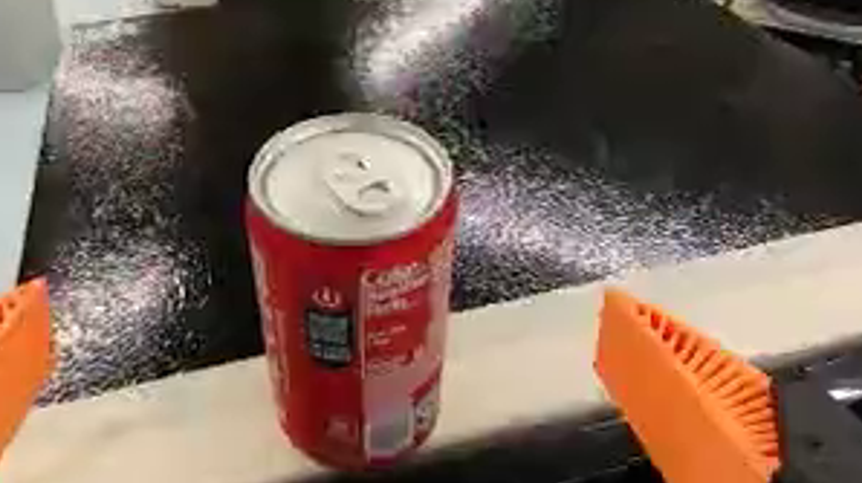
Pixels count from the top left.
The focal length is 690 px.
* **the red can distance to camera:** 7.0 in
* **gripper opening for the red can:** 2.0 in
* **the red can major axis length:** 4.4 in
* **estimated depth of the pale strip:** 9.6 in
